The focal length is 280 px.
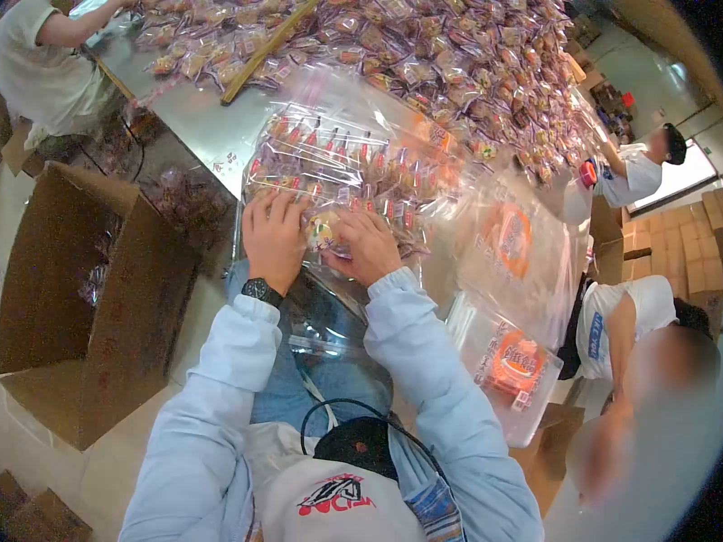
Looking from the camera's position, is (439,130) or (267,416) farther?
(439,130)

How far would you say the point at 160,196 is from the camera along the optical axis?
2.756 ft

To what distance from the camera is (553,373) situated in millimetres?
570

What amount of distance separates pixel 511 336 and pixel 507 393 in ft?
0.446

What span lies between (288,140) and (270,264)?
0.212m

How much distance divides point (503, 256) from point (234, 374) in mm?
616

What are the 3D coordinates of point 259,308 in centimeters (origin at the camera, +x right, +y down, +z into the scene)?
(-12.9, 4.8, 33.8)

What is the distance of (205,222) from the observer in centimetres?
95.2

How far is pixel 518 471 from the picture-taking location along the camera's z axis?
0.222 metres

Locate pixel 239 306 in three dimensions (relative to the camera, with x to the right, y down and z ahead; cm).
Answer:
(-15.8, 4.7, 33.6)

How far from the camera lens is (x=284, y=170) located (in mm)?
409

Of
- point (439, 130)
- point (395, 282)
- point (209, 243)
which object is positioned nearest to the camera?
point (395, 282)

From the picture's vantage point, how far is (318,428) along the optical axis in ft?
1.404

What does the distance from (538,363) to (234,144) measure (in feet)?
2.720

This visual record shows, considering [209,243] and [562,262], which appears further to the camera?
[209,243]

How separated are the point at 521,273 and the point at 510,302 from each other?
8.9cm

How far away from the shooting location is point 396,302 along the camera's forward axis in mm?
386

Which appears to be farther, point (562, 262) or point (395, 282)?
point (562, 262)

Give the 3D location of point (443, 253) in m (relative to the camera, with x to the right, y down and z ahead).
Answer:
(0.167, -0.035, 0.553)

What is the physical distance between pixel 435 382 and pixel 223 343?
0.934 feet

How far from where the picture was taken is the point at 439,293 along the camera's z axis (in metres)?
0.547

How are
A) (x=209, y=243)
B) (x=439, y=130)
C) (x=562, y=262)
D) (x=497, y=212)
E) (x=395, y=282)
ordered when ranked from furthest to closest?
(x=209, y=243) > (x=562, y=262) > (x=497, y=212) > (x=439, y=130) > (x=395, y=282)

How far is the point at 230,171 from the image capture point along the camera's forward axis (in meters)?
0.428
